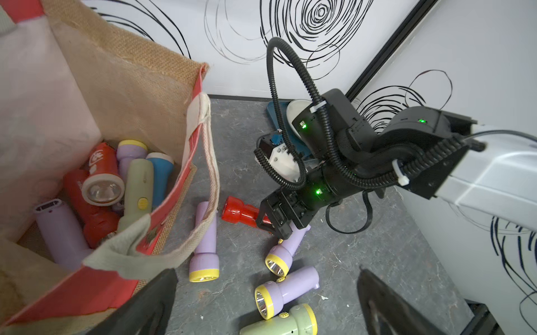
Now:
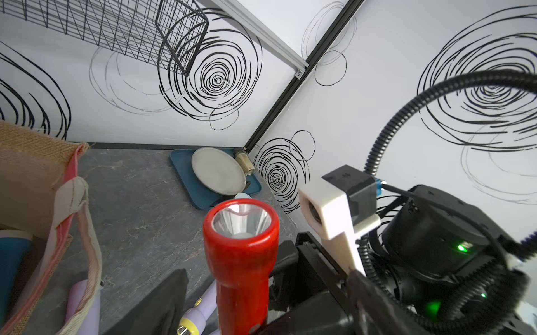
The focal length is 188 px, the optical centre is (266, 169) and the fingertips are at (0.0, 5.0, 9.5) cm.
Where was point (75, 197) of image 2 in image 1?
[201, 109]
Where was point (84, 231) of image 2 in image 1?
[207, 146]
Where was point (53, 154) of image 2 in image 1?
[184, 75]
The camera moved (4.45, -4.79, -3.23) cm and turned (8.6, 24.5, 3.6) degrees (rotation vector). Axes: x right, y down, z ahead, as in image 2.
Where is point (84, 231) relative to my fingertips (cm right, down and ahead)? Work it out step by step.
Same point in image 1: (207, 146)
Lens distortion: small, but non-square pixels can throw off triangulation
Depth by eye ≈ 20.5 cm
Right of the camera ≈ -20.0 cm
Down from the camera ≈ 6.3 cm
Offset = (right, down, depth) − fingertips = (-20.0, 6.3, 20.5) − (0.0, 5.0, 9.5) = (-20.0, 1.3, 11.0) cm
Between the fingers? no
